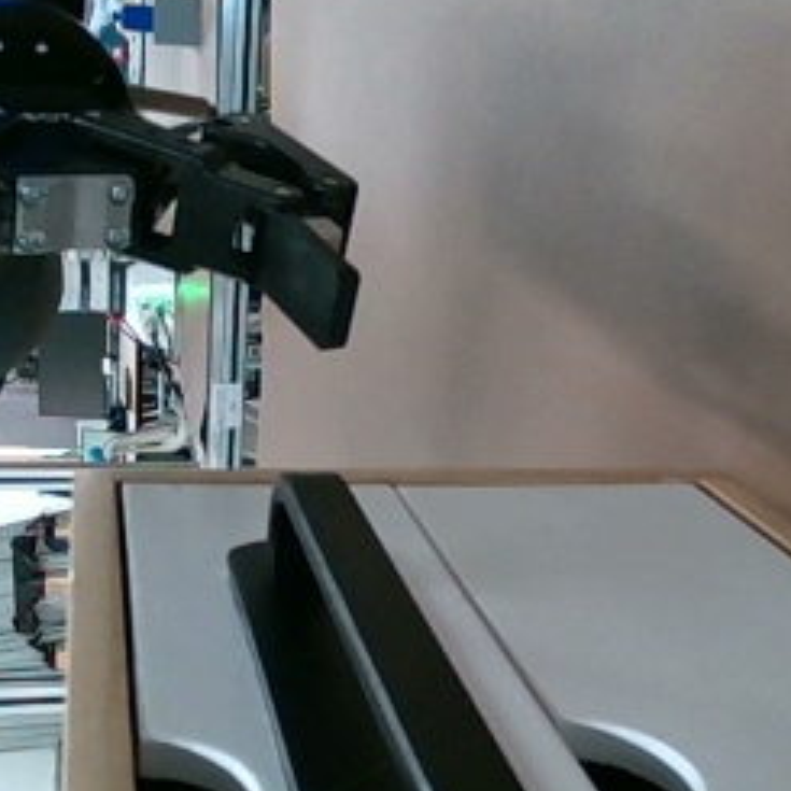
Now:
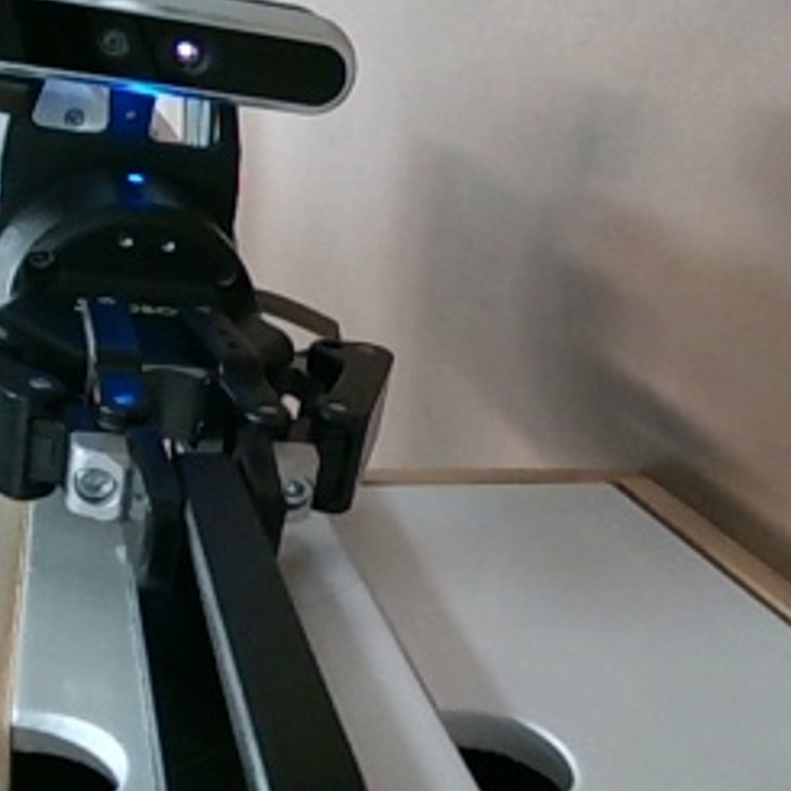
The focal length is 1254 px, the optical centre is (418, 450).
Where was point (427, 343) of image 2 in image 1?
[488, 338]
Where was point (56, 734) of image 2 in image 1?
[182, 760]
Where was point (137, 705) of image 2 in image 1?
[262, 729]
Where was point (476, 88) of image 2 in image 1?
[539, 80]
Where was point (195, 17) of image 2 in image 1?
moved
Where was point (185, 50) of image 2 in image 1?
moved
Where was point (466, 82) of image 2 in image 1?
[528, 73]
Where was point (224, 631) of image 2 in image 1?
[364, 647]
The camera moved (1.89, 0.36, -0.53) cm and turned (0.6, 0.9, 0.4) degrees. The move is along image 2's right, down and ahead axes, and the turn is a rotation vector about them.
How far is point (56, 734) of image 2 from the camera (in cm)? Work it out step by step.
Match in image 1: (182, 760)
Lens distortion: small
Corrected for the turn = (182, 760) rotated by (-0.6, -0.9, -0.4) degrees = (163, 777)
Disparity in x = 163 - 56 = 107 px
Pixels from centre = 163 - 418 = -255 px
Depth = (focal length × move right - pixels from centre × move ahead) / disparity = (1254 × 1.89 - (-255) × (-0.53)) / 107 = (2370.06 - 135.15) / 107 = 2234.91 / 107 = 20.9 cm
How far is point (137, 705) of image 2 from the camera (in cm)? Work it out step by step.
Match in image 1: (262, 729)
Lens distortion: small
Corrected for the turn = (262, 729) rotated by (-0.6, -0.9, -0.4) degrees = (244, 745)
Disparity in x = 244 - 137 = 107 px
Pixels from centre = 244 - 418 = -174 px
Depth = (focal length × move right - pixels from centre × move ahead) / disparity = (1254 × 1.89 - (-174) × (-0.53)) / 107 = (2370.06 - 92.22) / 107 = 2277.84 / 107 = 21.3 cm
